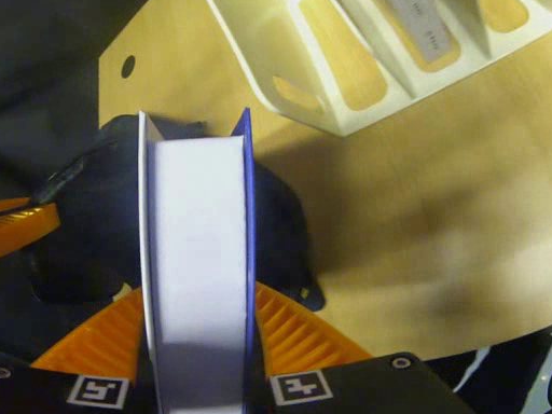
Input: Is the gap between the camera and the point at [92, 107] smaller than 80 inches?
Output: Yes
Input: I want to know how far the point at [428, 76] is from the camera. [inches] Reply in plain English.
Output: About 10.8 inches from the camera.
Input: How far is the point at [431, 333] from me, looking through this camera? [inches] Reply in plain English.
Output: 10.9 inches.
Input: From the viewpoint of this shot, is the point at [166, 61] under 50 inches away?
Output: Yes
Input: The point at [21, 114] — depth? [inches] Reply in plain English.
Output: The point at [21, 114] sits about 33.6 inches away.
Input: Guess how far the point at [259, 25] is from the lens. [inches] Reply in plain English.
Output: Looks like 10.5 inches.
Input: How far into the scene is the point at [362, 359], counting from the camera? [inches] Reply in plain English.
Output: Close to 3.7 inches.
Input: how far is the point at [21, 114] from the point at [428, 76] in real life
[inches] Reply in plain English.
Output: roughly 44.6 inches
